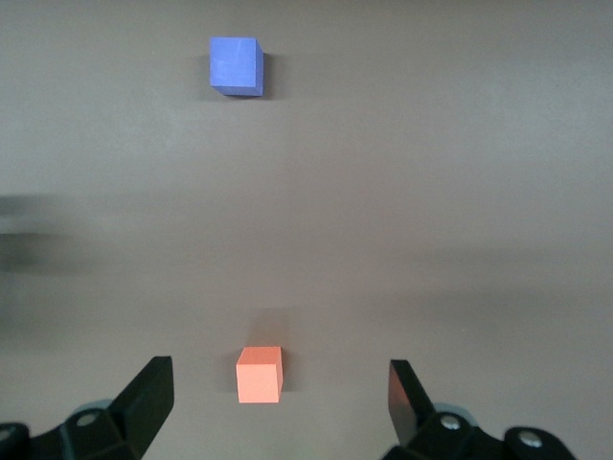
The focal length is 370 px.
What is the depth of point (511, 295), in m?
0.569
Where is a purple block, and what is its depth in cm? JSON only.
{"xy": [235, 65], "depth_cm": 47.0}
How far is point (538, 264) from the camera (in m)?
0.559
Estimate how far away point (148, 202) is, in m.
0.559
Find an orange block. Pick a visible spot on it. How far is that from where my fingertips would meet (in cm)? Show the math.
Where the fingertips would meet: at (284, 366), depth ≈ 16.4 cm
Orange block: at (259, 374), depth ≈ 54.4 cm
Forward = object depth − fingertip depth = 54.4 − 16.4 = 38.0 cm
Right of the fingertips ≈ -6.3 cm
Down from the fingertips ≈ 15.0 cm
Straight-line distance = √(forward² + right² + down²) = √(38.0² + (-6.3)² + 15.0²) = 41.3 cm
